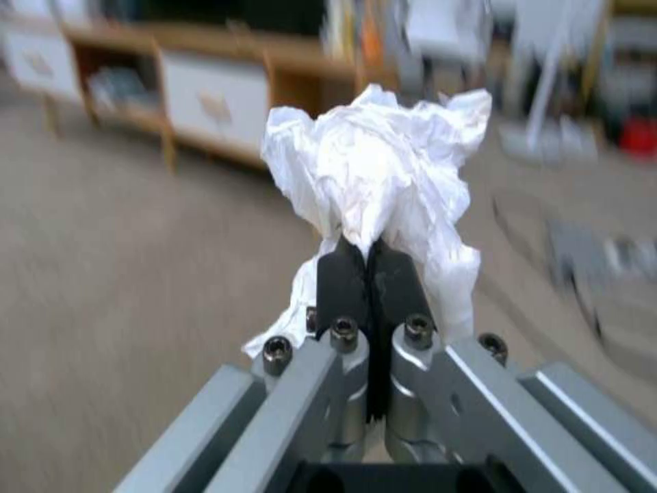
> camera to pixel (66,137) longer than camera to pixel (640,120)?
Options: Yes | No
No
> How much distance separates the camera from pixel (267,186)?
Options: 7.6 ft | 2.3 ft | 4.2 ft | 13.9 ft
4.2 ft
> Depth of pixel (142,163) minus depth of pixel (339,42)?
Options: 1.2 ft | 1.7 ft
1.2 ft
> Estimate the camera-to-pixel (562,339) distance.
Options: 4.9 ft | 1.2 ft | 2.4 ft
2.4 ft
